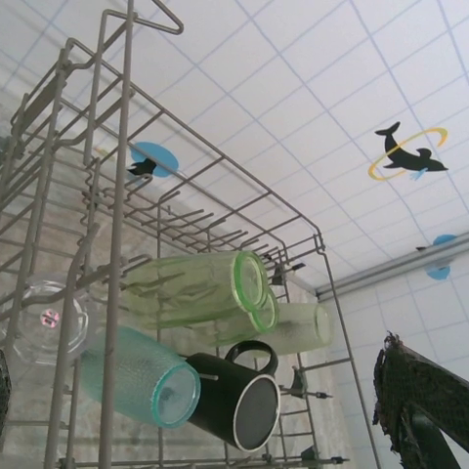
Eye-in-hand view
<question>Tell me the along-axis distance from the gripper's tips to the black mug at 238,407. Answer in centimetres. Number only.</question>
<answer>18.8</answer>
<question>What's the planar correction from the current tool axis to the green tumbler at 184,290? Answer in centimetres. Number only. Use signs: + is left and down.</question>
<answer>[0.7, 16.0]</answer>
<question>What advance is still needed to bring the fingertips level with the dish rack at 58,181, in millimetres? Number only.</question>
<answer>366</answer>
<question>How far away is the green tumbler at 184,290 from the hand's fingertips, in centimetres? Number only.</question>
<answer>30.3</answer>
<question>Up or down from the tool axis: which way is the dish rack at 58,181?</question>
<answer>down</answer>
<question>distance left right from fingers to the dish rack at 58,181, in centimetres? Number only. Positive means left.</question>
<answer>15.9</answer>
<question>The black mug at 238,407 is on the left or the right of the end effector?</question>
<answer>right</answer>
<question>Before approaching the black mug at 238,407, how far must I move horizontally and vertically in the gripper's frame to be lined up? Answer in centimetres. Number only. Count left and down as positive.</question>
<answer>[-4.8, 25.1]</answer>
